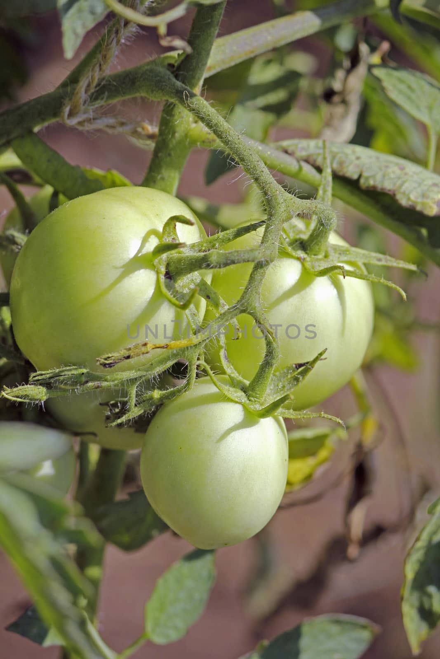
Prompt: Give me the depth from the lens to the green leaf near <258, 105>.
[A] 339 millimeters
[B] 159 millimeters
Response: A

